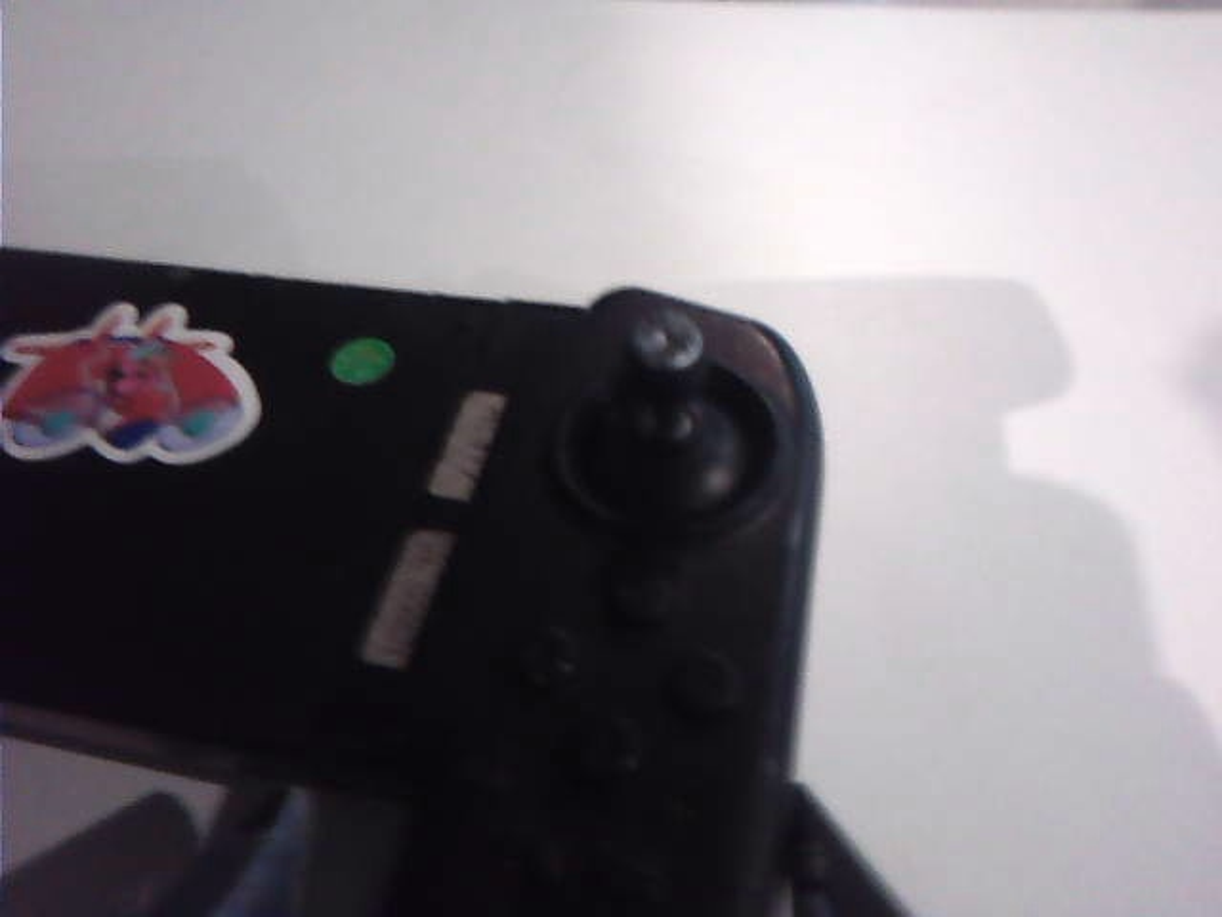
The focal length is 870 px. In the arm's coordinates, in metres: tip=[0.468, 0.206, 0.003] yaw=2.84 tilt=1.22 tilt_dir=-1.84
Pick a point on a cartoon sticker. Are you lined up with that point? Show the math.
Cartoon sticker: at (128, 390)
Going straight down, the gripper lands at: (541, 794)
Offset right in the image: about -0.070 m
Offset up in the image: about 0.061 m
Image right, in the arm's axes = (cos(yaw), sin(yaw)) = (cos(2.84), sin(2.84)) = (-0.955, 0.297)
Image up, in the arm's axes = (-sin(yaw), cos(yaw)) = (-0.297, -0.955)
Move = offset right * image right + offset up * image up = -0.070 * (-0.955, 0.297) + 0.061 * (-0.297, -0.955) = (0.049, -0.079) m
Goal = tip + move = (0.468, 0.206) + (0.049, -0.079) = (0.517, 0.127) m
Length of the move = sqrt(0.049^2 + (-0.079)^2) = 0.093 m
Lined up (within 0.02 m)? 0.093 >= 0.02, so no
